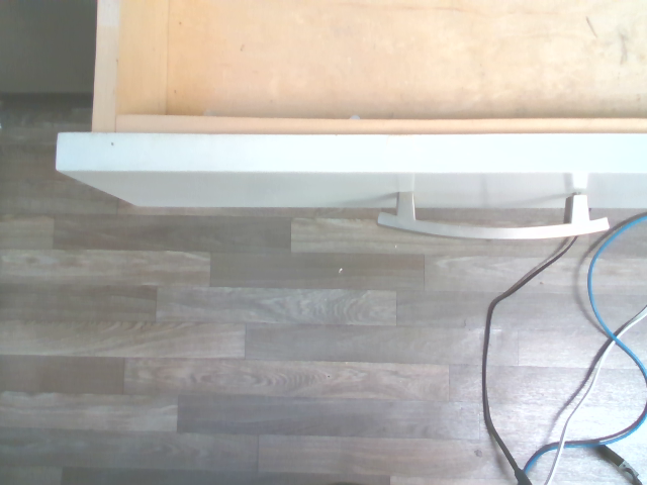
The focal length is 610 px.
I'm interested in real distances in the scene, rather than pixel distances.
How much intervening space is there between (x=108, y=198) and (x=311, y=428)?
22.71 inches

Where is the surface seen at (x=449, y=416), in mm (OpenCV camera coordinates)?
(227, 311, 1116)

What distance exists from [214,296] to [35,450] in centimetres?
43.3

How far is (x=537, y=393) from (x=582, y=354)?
0.109 meters

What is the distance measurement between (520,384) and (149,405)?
680mm

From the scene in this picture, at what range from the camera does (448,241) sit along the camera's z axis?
114.0cm

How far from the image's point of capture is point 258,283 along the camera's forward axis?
114.7 cm

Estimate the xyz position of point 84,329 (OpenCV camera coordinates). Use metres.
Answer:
(-0.448, 0.159, 1.155)

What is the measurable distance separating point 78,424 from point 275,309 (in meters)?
0.420

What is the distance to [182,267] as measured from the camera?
115.4 centimetres

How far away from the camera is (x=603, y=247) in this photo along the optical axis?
113.1cm

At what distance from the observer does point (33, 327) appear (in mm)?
1159

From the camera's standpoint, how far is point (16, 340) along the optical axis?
1.158 metres

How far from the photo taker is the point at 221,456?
1127 millimetres

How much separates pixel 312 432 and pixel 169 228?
46.4 centimetres

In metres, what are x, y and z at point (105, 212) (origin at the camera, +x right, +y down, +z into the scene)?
(-0.413, -0.062, 1.167)

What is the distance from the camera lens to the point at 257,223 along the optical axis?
45.47 inches

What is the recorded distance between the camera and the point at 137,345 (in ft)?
3.766
